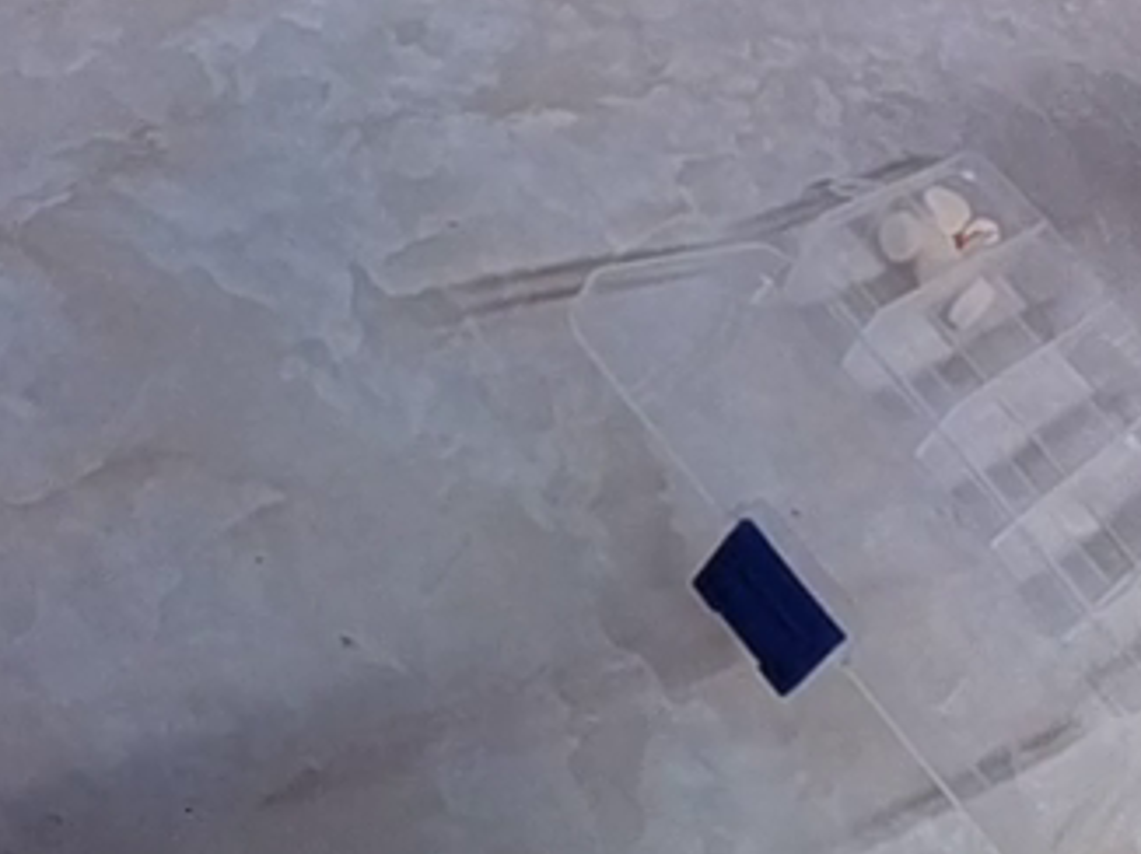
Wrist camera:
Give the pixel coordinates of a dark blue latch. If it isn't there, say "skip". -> 768,603
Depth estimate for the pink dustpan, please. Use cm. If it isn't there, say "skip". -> skip
